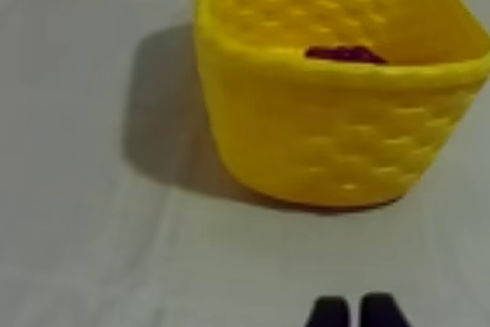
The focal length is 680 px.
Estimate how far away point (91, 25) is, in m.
0.59
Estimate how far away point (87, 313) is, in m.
0.34
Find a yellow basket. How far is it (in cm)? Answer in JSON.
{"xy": [331, 129], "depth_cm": 38.5}
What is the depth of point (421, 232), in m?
0.44
